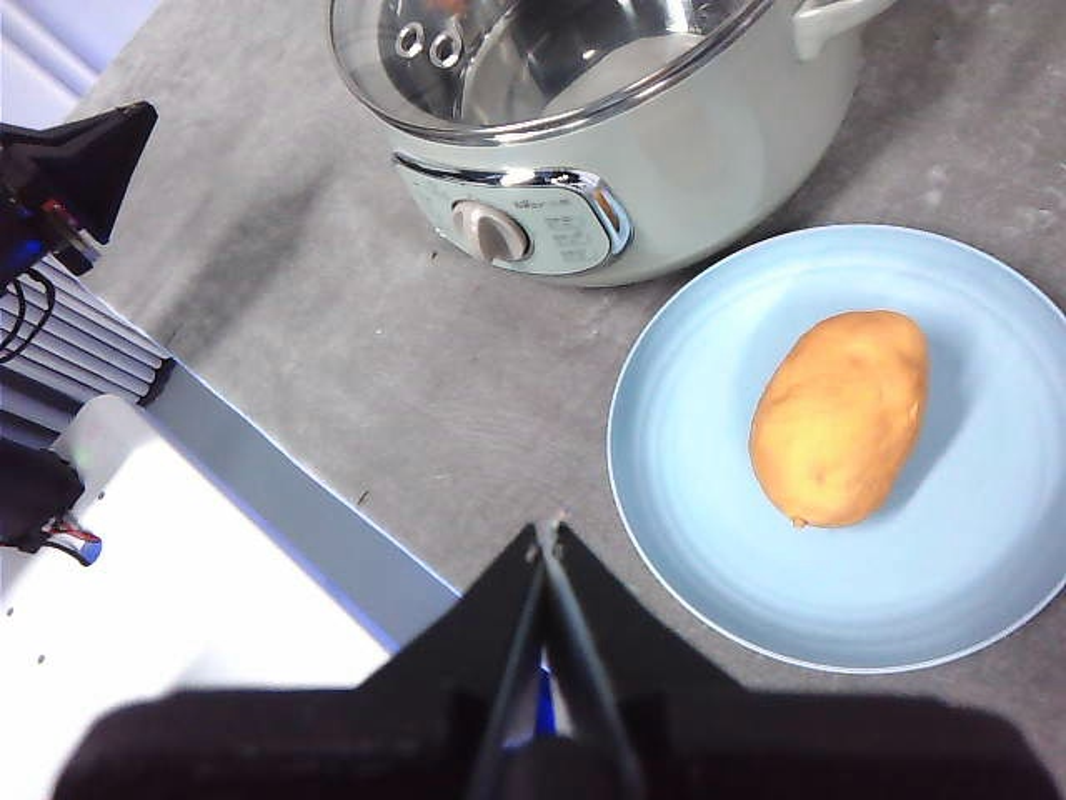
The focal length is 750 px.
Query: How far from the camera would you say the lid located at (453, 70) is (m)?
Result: 0.43 m, roughly.
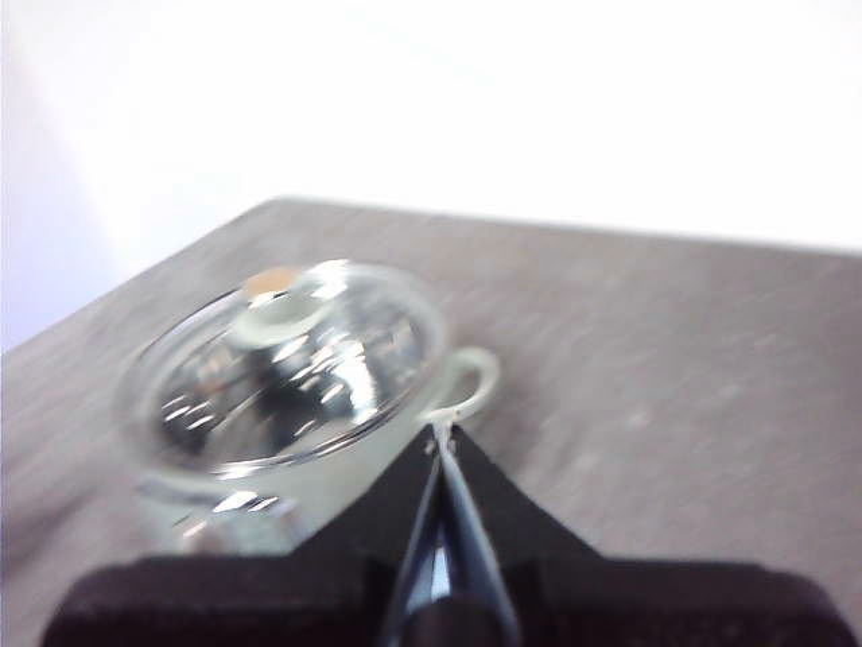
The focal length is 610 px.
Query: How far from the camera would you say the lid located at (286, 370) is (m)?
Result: 0.55 m, roughly.
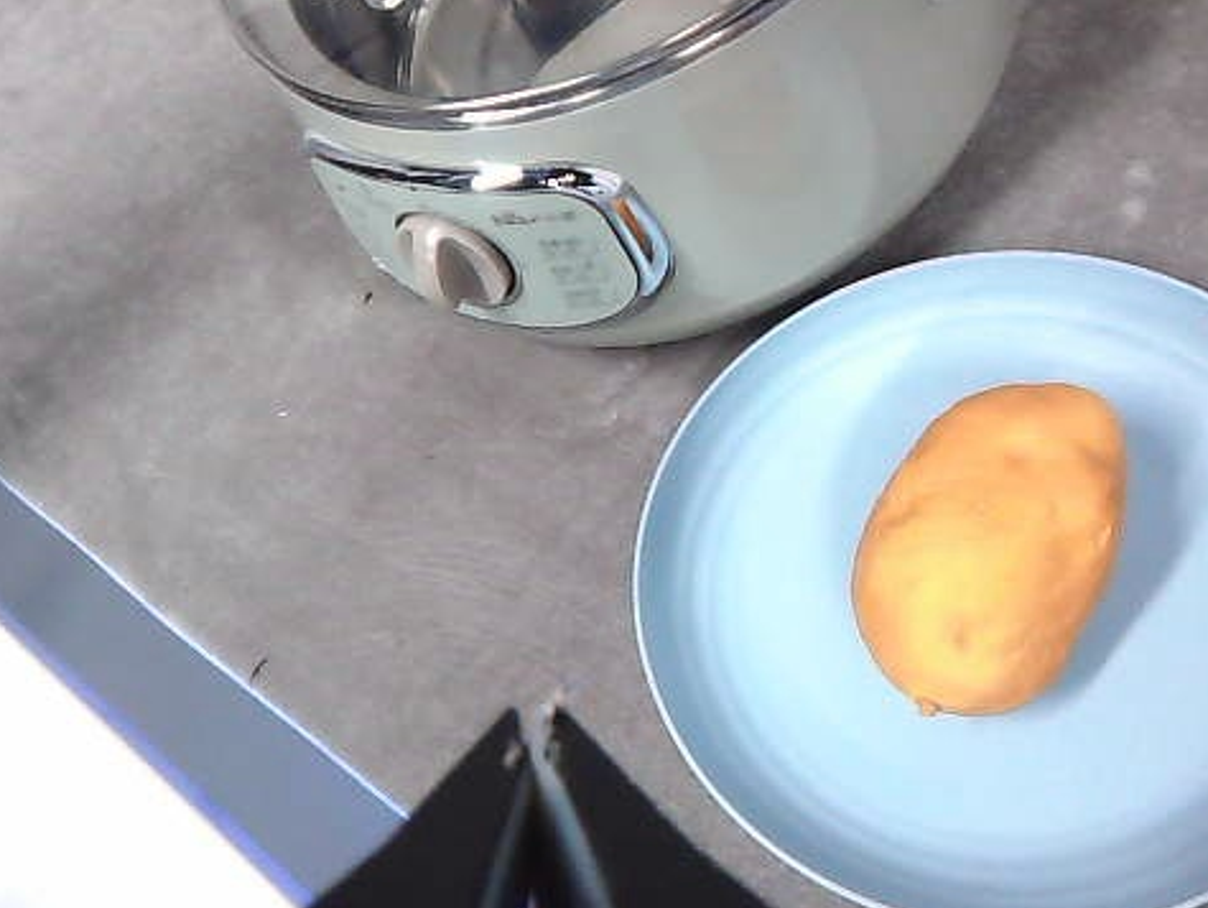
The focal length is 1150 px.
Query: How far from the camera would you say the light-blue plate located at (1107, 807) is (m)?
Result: 0.31 m, roughly.
